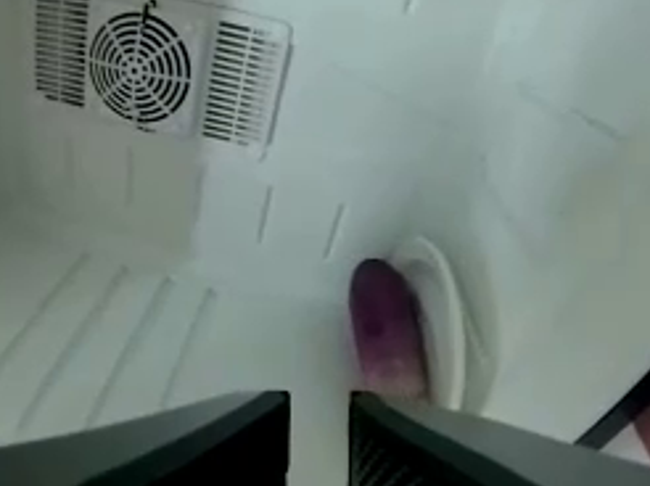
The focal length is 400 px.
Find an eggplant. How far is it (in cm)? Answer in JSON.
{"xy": [384, 315], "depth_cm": 28.6}
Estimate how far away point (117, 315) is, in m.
0.293
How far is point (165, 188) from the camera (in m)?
0.325
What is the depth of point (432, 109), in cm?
28.2
